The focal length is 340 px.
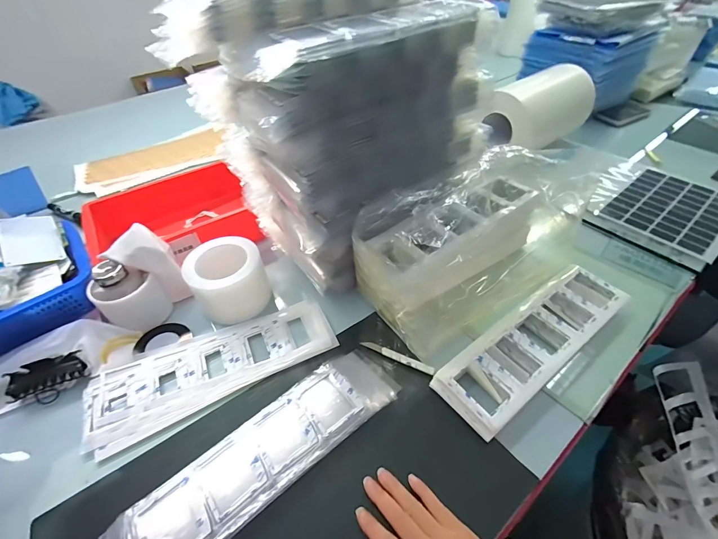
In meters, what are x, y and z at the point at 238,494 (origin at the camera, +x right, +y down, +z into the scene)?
(-0.127, 0.236, 0.356)

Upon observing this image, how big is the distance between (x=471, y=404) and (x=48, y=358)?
0.556 m

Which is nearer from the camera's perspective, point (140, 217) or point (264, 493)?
point (264, 493)

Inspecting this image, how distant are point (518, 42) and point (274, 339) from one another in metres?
1.657

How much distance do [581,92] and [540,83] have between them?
0.134 meters

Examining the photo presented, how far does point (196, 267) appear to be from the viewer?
1.644 feet

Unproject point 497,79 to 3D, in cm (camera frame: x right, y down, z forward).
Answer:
(63.7, -87.0, 155.4)

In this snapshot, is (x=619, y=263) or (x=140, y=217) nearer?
(x=619, y=263)

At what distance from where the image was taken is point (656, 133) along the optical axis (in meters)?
1.142

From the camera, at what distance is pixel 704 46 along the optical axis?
128.0 centimetres

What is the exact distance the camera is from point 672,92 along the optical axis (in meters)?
1.130

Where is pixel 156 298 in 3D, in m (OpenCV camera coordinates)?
(-0.315, 0.045, 0.526)

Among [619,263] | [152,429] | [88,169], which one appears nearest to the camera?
[152,429]

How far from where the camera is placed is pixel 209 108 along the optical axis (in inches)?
16.97

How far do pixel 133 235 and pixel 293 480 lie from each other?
0.401 m

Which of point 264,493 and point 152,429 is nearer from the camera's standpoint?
point 264,493

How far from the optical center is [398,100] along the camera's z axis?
16.90 inches

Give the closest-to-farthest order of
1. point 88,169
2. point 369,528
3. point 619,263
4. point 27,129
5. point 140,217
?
1. point 369,528
2. point 619,263
3. point 140,217
4. point 88,169
5. point 27,129

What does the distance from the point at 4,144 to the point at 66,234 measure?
1.062 metres

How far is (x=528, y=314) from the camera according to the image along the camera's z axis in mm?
489

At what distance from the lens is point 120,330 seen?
0.513m

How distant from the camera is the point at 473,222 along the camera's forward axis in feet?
1.754

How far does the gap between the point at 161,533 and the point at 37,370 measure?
289mm
